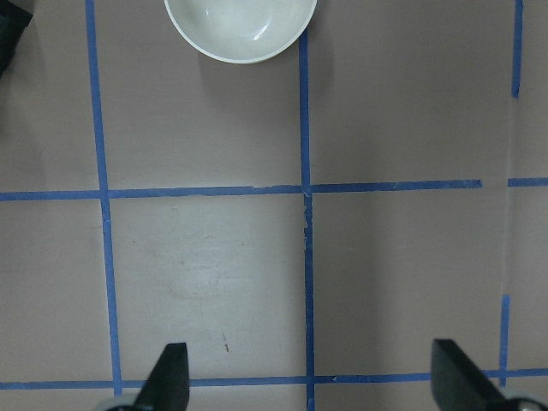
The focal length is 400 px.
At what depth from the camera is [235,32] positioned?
1.479 ft

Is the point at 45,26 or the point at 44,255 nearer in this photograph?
the point at 45,26

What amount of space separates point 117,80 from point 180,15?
10.9 centimetres

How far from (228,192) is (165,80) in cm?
14.7

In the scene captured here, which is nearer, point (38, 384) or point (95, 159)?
point (95, 159)

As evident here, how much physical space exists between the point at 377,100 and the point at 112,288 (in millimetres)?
387

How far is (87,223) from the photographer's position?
0.475 m

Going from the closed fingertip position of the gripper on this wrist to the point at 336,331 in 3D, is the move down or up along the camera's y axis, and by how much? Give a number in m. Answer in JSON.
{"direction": "down", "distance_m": 0.097}

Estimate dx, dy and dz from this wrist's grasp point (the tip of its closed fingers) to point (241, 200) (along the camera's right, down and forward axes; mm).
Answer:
(-54, -65, 312)

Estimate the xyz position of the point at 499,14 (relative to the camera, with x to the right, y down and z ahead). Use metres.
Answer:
(0.253, -0.219, 0.447)

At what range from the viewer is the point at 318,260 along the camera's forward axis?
48.1cm

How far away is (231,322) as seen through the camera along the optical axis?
1.606 ft

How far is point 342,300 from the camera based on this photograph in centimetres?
48.7

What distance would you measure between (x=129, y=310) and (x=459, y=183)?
426 millimetres

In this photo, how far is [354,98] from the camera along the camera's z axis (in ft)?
1.504

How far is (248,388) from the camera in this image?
49.9 cm

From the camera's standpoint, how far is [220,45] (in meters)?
0.436

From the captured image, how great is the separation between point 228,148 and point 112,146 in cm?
13.5

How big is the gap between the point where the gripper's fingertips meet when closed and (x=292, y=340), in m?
0.349

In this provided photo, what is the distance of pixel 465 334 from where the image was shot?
49.1 cm

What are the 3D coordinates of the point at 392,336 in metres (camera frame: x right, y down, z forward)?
(0.144, 0.160, 0.492)

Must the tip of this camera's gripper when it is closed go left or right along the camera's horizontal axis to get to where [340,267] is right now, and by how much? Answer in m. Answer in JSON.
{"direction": "right", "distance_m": 0.065}

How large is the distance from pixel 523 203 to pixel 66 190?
544 mm

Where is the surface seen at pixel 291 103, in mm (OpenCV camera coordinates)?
(18, -120, 460)
